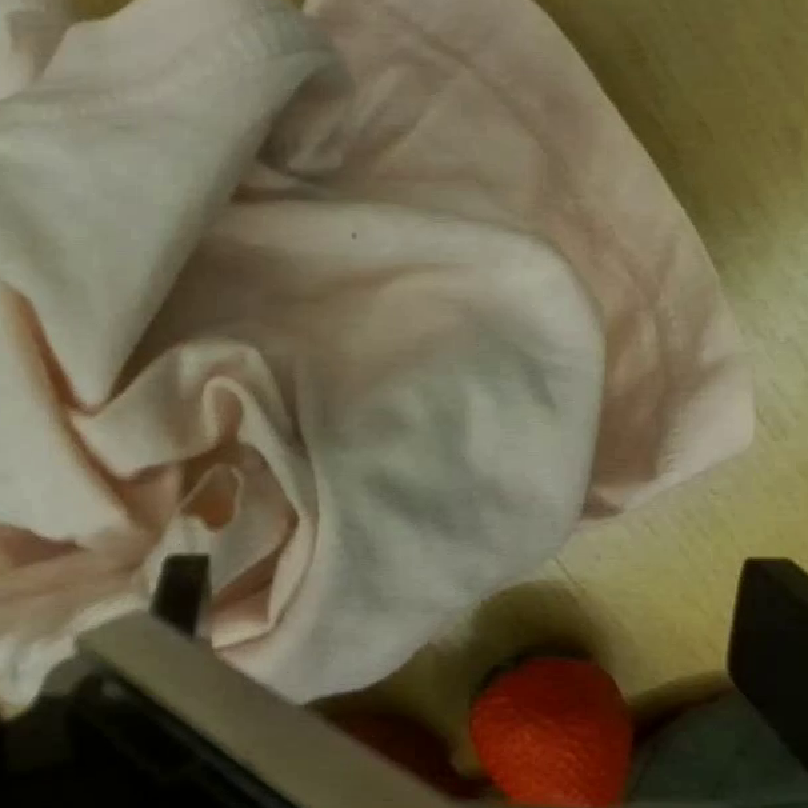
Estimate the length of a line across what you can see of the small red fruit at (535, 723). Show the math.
True size ≈ 4.8 cm
Edge pixels: (469, 720), (634, 728)
Apparent size = √((634 − 469)² + (728 − 720)²) = 165 px
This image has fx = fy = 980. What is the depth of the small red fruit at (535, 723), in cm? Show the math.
Distance = focal length × true size / apparent size = 980 × 4.8 / 165 = 28.5 cm
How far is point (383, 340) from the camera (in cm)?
21.3
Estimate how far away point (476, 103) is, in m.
0.23
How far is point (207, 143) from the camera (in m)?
0.20
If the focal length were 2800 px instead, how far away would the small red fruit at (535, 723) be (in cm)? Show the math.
Distance = focal length × true size / apparent size = 2800 × 4.8 / 165 = 81.5 cm
